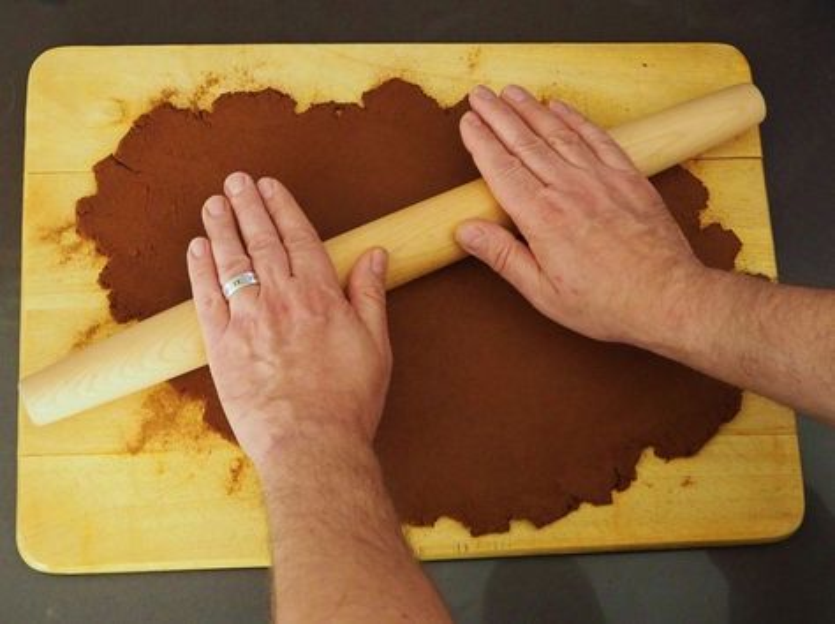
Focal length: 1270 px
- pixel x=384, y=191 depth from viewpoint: 867 mm.
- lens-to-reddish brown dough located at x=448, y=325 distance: 845 mm.
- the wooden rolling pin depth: 814 mm.
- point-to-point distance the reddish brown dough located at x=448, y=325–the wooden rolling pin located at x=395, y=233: 75 mm.
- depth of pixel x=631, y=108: 915 mm.
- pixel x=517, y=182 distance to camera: 820 mm.
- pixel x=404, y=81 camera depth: 890 mm.
